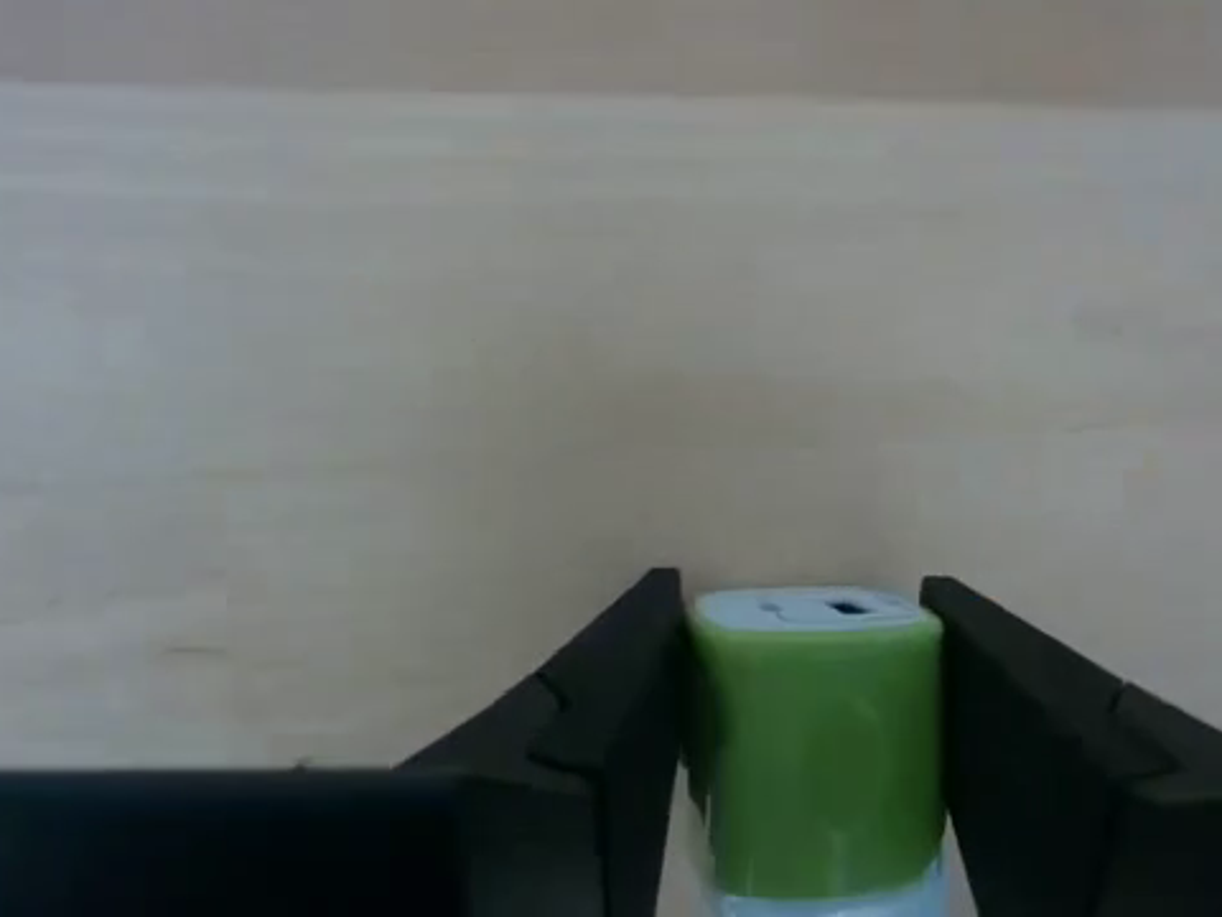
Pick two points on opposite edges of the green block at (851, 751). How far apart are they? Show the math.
Real size ≈ 2.7 cm
Endpoints: (688, 755), (940, 750)
Size in the image = sqrt((940 - 688)^2 + (755 - 750)^2) = 252 px
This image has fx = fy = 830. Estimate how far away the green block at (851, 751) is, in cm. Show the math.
Distance = focal length * real size / size in the image = 830 * 2.7 / 252 = 8.9 cm
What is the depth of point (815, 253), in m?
0.112
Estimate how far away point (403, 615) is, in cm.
10.3
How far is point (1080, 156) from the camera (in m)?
0.120
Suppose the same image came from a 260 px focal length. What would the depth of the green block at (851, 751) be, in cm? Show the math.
Distance = focal length * real size / size in the image = 260 * 2.7 / 252 = 2.8 cm
